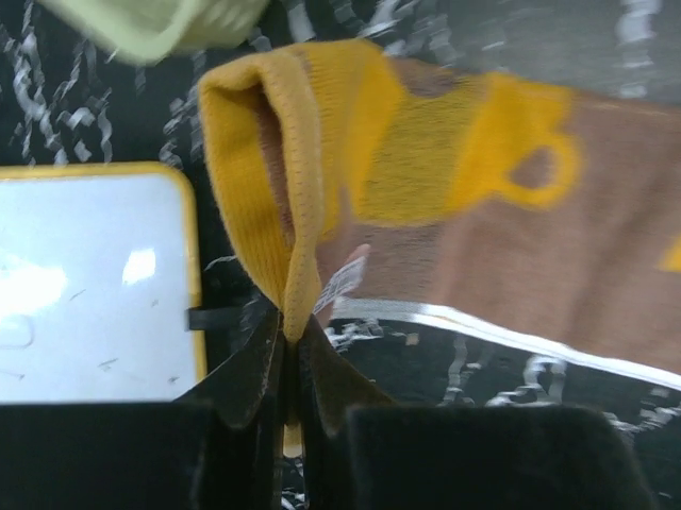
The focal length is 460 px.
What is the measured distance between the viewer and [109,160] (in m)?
0.269

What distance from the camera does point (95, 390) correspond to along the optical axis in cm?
25.3

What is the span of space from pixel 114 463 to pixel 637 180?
0.800ft

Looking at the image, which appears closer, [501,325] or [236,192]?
[236,192]

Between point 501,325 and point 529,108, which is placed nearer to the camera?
point 529,108

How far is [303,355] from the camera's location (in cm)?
10.2

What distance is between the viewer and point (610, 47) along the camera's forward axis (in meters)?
0.208

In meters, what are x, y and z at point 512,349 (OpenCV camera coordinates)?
(0.093, 0.052, 0.260)

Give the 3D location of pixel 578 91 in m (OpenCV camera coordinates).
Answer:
(0.106, -0.073, 0.215)

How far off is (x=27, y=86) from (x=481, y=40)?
0.260 m

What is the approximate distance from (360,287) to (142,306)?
0.122 metres

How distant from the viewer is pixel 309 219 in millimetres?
104

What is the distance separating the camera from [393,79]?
0.705 feet

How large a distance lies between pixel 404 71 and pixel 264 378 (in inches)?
6.96

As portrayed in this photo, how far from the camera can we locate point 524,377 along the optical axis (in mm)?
264

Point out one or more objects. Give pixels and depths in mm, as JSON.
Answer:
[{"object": "whiteboard", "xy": [16, 287], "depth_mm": 220}, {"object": "towel", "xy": [548, 244], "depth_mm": 232}]

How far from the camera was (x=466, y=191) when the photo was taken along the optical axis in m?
0.227

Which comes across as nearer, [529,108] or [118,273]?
[529,108]
